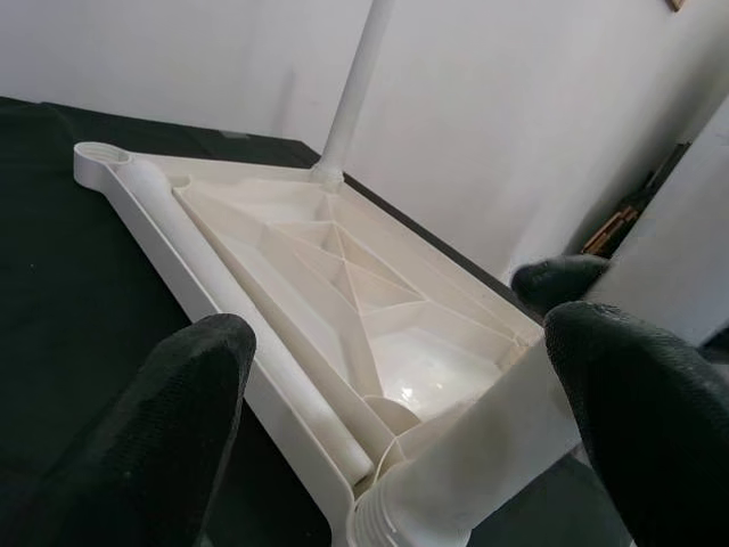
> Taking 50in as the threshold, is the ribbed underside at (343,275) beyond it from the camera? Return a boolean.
False
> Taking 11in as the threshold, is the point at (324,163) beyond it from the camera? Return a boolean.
True
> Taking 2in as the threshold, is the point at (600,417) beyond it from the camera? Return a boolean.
True
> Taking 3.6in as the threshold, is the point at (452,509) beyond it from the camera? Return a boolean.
True
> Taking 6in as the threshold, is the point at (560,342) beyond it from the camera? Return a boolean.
False
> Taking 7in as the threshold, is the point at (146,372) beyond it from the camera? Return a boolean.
False
